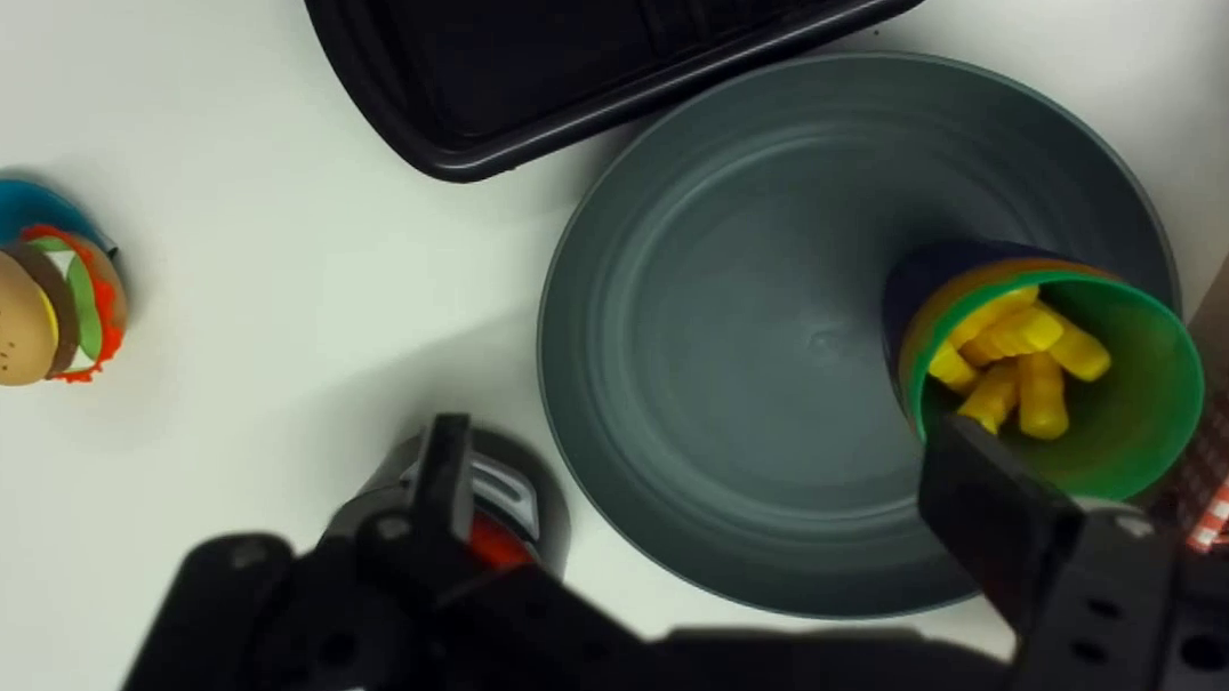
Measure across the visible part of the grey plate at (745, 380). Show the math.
Actual size ≈ 24.6 cm
Edge pixels: (658, 563), (1005, 78)
Size in pixels = √((1005 - 658)² + (563 - 78)²) = 596 px
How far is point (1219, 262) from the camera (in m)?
0.34
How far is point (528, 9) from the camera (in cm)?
35.4
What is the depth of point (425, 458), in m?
0.14
